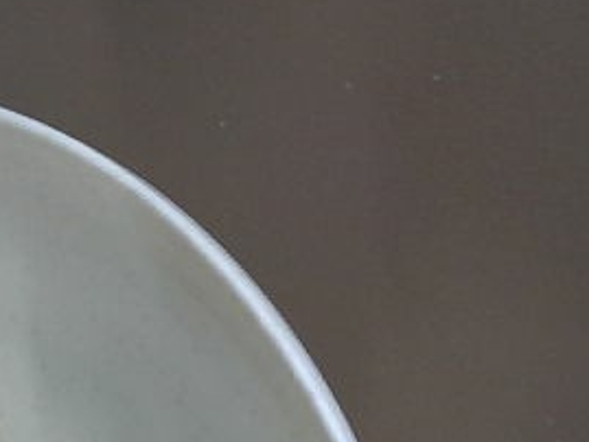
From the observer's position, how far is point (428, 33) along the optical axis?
0.28 meters

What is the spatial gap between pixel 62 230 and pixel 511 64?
154 millimetres

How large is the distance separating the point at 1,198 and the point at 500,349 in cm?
15.7

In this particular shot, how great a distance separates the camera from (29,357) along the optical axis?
16.9 centimetres

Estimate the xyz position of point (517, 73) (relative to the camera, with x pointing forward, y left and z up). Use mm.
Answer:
(273, -61, 40)

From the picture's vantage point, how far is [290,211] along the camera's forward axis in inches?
11.84

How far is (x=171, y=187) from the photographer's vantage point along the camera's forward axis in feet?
1.04

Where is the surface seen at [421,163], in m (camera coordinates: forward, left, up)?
(0.285, -0.036, 0.016)

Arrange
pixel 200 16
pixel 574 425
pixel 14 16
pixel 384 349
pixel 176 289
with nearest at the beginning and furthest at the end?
pixel 176 289 → pixel 574 425 → pixel 384 349 → pixel 200 16 → pixel 14 16

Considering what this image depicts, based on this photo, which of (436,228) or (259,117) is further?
(259,117)

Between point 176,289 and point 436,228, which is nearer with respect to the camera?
point 176,289

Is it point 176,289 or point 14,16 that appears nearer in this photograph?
point 176,289

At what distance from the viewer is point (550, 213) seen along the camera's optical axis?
27.0cm

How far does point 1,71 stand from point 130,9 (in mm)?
53

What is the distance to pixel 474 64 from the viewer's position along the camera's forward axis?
0.28 meters

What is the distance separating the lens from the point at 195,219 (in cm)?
31.4

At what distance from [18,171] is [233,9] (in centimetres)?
15.8

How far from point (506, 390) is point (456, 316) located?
24mm

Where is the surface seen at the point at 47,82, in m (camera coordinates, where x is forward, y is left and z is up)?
(0.335, 0.081, 0.046)

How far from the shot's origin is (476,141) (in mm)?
278

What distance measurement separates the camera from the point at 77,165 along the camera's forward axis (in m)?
0.16

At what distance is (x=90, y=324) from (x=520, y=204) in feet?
0.48

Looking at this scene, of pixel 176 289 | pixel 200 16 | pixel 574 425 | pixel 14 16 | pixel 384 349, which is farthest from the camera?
pixel 14 16
